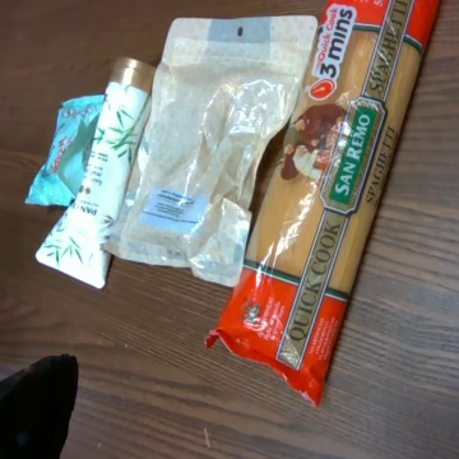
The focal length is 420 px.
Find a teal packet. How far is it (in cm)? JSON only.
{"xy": [56, 182], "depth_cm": 40.3}
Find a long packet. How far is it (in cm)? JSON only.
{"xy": [283, 313], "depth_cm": 26.3}
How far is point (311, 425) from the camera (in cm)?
27.3
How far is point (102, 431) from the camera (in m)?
0.347
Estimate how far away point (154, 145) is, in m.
0.381
